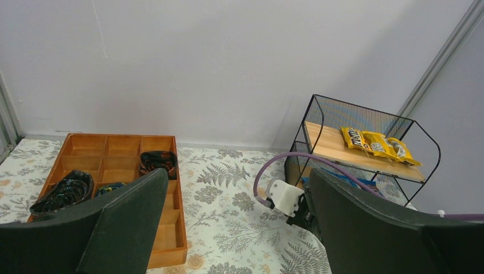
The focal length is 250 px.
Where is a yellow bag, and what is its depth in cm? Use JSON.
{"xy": [400, 148], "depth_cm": 61.6}
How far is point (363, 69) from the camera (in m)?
0.743
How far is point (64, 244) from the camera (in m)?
0.060
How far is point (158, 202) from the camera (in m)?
0.130
